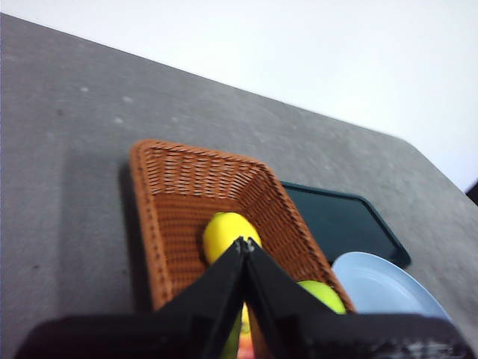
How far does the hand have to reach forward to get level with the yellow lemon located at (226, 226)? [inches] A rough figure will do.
The yellow lemon located at (226, 226): 7 inches.
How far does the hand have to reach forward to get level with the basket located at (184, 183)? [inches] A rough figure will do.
The basket located at (184, 183): 11 inches.
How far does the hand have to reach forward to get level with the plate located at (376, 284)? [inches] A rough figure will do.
The plate located at (376, 284): 11 inches.
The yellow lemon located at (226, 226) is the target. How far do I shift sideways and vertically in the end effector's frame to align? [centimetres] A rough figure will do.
The in-plane displacement from the gripper axis to the yellow lemon located at (226, 226) amounts to 2 centimetres to the left and 9 centimetres down.
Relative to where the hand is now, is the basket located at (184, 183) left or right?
Hmm, left.
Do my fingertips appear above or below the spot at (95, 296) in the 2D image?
In the 2D image, the fingertips are above the spot at (95, 296).
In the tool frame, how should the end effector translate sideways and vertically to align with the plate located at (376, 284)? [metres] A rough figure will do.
The in-plane displacement from the gripper axis to the plate located at (376, 284) amounts to 0.18 metres to the right and 0.23 metres down.
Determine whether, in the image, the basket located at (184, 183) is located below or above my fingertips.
In the image, the basket located at (184, 183) is above the fingertips.
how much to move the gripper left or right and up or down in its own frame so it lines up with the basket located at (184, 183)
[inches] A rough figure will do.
The alignment correction needed for the basket located at (184, 183) in the gripper frame is 3 inches to the left and 3 inches down.
